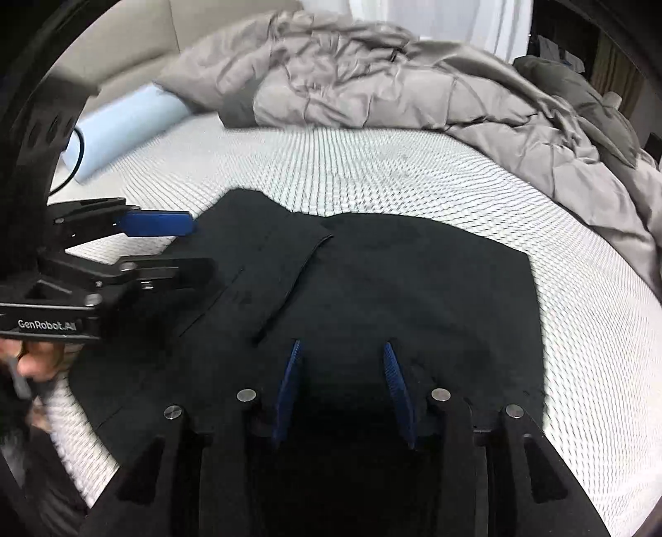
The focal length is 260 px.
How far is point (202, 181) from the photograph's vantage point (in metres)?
0.323

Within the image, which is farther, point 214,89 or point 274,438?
point 214,89

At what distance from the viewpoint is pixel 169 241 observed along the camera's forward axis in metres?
0.219

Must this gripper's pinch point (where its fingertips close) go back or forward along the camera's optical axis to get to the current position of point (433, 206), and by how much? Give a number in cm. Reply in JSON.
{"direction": "forward", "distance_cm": 15.4}

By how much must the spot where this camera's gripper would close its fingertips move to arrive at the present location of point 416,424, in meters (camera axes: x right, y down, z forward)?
(0.022, 0.006, -0.063)

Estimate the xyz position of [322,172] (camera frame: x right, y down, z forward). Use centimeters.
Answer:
(-2.3, -15.3, 32.9)

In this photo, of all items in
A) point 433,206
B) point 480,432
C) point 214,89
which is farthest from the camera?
point 214,89

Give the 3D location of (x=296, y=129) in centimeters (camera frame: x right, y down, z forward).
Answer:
(-8.5, -30.9, 43.7)

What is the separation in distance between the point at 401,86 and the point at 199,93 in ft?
1.823

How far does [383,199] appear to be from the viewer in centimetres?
29.1

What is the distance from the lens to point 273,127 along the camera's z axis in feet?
1.467

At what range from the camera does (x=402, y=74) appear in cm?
40.9

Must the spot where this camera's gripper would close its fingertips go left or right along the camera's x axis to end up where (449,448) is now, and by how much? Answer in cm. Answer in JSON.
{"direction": "right", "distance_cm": 2.8}

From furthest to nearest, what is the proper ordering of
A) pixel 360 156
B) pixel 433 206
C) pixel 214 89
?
pixel 214 89 → pixel 360 156 → pixel 433 206

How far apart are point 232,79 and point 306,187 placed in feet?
1.704

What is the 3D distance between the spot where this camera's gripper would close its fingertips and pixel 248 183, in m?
0.285

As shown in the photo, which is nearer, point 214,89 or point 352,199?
point 352,199

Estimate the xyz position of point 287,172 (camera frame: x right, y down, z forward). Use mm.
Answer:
(-73, -157, 331)

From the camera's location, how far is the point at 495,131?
14.81 inches

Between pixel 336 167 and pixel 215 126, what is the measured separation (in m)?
0.399

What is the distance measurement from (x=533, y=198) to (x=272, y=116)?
1.694ft

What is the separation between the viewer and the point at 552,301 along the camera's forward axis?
197mm

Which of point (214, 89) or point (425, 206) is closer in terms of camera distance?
point (425, 206)

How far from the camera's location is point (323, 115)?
1.410 ft

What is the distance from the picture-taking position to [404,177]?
32.4cm

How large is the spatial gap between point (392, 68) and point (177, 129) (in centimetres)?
59.6

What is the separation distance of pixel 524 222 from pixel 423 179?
157 mm
